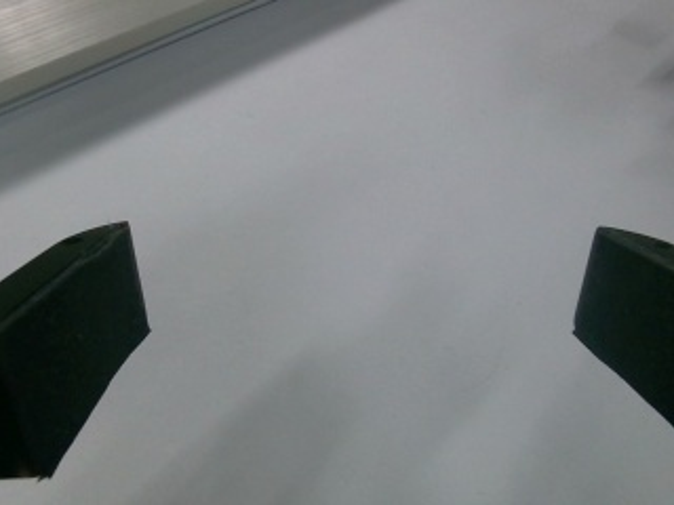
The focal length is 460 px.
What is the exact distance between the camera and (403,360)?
154mm

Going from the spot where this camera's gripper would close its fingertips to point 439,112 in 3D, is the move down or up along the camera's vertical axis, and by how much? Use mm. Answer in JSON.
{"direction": "up", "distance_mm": 72}

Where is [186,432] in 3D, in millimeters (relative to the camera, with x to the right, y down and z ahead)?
(-45, 54, 136)

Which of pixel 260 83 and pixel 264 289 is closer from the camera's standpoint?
pixel 264 289

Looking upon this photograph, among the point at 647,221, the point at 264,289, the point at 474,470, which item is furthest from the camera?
the point at 647,221

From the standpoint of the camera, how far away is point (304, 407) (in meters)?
0.143

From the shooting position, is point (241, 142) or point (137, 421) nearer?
point (137, 421)

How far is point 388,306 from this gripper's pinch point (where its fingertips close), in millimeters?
57

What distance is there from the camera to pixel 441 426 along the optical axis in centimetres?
14.2

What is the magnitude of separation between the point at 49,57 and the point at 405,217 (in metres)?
0.193

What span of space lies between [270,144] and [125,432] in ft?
0.429

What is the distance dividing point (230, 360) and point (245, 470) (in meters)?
0.034

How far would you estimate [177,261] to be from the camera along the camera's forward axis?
0.169 meters

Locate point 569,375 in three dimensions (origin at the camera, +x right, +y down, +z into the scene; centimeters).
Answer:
(7.9, 4.2, 15.5)

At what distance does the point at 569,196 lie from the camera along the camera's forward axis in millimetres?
203

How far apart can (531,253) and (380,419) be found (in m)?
0.092

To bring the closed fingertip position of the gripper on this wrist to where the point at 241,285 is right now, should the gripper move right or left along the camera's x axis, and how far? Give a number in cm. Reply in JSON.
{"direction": "left", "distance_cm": 4.3}

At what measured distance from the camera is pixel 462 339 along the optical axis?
0.160 metres

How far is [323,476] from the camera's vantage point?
5.19 inches

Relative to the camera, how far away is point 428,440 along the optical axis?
0.140 metres

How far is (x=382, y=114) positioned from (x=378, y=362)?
128 mm

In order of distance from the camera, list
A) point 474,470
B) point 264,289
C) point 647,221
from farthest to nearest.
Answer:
point 647,221 > point 264,289 > point 474,470

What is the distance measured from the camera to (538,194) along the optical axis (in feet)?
0.665

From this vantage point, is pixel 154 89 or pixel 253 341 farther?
pixel 154 89

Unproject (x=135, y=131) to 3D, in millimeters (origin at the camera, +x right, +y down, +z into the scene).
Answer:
(-92, -55, 206)

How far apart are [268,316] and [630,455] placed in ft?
0.403

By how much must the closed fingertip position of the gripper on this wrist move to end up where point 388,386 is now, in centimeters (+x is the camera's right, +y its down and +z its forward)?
(0.9, 4.1, 3.7)
